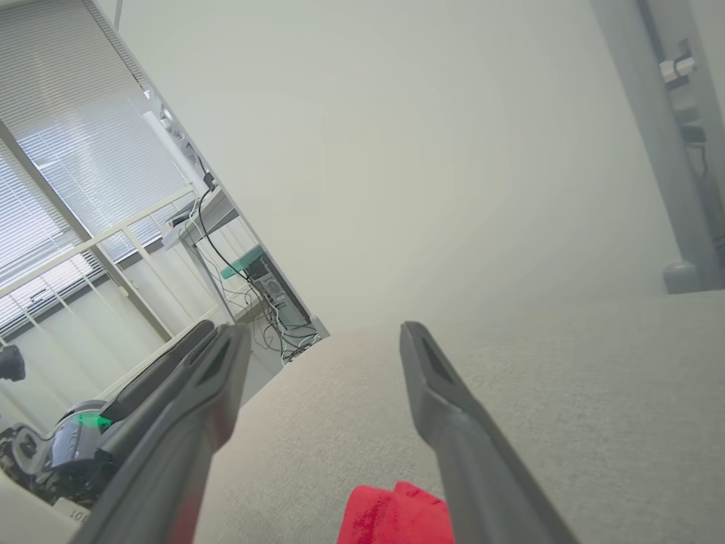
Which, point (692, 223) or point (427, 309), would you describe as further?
point (427, 309)

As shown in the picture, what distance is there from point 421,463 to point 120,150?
2348mm

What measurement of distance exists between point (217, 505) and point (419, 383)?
1.301 feet

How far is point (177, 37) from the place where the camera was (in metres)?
0.941

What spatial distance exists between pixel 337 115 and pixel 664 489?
0.749 m

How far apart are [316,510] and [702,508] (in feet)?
0.781

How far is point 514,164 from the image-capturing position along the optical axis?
2.000 ft

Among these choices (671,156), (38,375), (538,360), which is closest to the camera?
(538,360)

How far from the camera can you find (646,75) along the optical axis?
47.1 centimetres

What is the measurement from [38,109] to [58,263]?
0.812 m

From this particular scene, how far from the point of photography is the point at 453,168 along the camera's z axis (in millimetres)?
676

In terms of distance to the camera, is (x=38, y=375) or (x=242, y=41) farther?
(x=38, y=375)

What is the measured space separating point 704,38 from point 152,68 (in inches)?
48.57

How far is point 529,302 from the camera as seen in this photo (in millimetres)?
717

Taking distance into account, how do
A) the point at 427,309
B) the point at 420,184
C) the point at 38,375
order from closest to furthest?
the point at 420,184, the point at 427,309, the point at 38,375

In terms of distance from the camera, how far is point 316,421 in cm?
41.1

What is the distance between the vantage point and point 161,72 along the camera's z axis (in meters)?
1.066

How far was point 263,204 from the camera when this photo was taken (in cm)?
108.8

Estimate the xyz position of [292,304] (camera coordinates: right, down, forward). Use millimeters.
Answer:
(-329, 145, 1697)

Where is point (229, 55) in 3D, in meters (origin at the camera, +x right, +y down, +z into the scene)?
(-0.312, -0.504, 0.864)

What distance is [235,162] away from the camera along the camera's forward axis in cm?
106.6

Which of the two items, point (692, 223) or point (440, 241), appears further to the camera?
point (440, 241)

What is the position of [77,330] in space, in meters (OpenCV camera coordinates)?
(-1.447, 0.291, 1.706)
